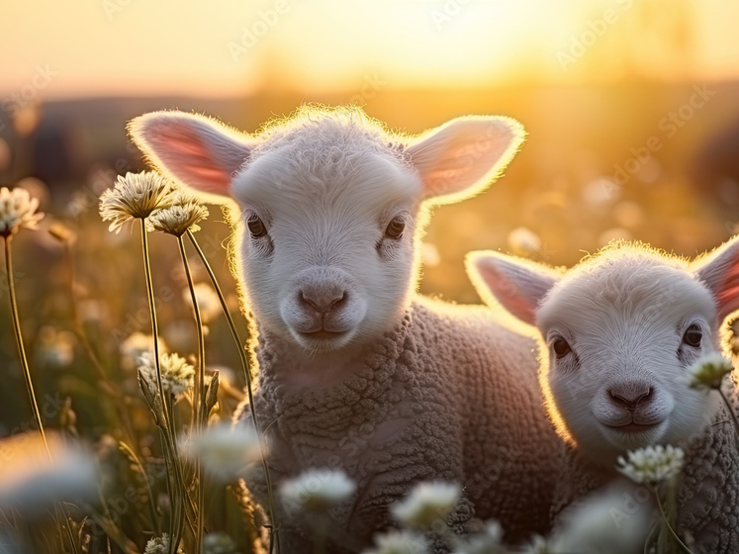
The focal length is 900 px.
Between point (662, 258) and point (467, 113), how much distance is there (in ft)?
3.26

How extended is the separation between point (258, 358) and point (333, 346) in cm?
57

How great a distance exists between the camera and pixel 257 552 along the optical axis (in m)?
3.57

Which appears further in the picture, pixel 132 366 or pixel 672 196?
pixel 672 196

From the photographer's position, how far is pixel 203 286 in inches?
201

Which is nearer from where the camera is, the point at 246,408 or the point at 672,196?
the point at 246,408

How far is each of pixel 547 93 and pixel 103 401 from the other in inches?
314

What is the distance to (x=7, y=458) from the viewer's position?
271 centimetres

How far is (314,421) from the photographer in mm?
3344

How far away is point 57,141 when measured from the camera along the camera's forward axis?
542 inches

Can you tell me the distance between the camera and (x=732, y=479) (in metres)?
3.13

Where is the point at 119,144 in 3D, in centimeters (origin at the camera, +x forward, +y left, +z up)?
(1395, 384, 203)

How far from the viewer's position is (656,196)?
10224 mm

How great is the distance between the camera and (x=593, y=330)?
3055 millimetres

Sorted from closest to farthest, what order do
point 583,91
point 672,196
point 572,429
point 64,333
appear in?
point 572,429
point 64,333
point 672,196
point 583,91

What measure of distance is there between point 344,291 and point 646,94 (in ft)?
27.7

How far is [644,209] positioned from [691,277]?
22.7ft

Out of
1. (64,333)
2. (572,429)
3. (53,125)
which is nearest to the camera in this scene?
(572,429)

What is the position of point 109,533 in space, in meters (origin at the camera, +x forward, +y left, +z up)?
(2.82, 0.81, -0.80)

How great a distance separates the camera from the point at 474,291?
6760 millimetres

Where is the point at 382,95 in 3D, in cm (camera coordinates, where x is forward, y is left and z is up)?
(549, -8, 110)

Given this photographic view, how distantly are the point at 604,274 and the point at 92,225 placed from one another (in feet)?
22.8

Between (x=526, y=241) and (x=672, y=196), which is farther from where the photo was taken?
(x=672, y=196)
